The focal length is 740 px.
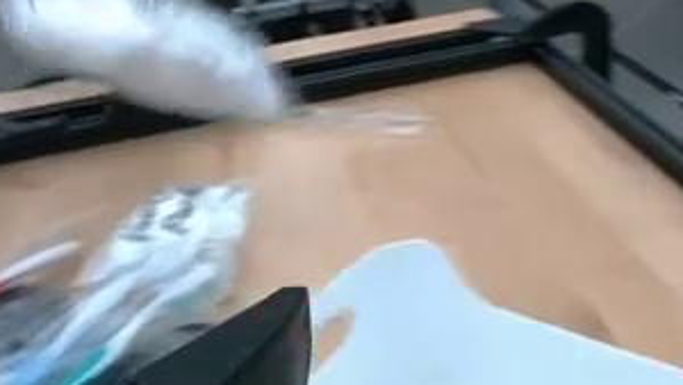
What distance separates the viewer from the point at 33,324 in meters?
0.429

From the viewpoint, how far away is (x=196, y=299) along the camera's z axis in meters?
0.438

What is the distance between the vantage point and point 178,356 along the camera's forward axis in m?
0.084

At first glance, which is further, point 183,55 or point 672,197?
point 672,197

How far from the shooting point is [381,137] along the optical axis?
2.003ft

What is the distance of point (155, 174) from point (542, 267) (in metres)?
0.327

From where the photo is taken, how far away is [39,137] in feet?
2.171

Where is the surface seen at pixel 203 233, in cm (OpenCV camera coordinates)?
(-8.6, 2.6, 48.4)

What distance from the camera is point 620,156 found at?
1.735 feet

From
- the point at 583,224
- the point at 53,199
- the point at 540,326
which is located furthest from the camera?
the point at 53,199

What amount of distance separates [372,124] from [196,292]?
25.3 cm

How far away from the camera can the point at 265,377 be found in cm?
8.7

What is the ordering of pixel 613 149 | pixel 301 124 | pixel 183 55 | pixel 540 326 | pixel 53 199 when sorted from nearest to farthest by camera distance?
pixel 183 55 < pixel 540 326 < pixel 613 149 < pixel 53 199 < pixel 301 124

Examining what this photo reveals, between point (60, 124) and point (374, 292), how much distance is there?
42.5 cm

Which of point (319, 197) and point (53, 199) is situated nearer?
point (319, 197)

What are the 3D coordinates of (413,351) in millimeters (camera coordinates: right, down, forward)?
(32, 70, 324)

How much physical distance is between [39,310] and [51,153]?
257mm

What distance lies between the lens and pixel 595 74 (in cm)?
62.5

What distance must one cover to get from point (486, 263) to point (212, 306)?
16.4 centimetres

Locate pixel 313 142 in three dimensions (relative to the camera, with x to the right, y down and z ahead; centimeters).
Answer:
(-2.1, -4.2, 62.0)

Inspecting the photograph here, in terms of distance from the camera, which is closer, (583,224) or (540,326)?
(540,326)

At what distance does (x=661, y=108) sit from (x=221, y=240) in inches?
89.92

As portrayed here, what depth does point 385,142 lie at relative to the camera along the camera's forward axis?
0.601m
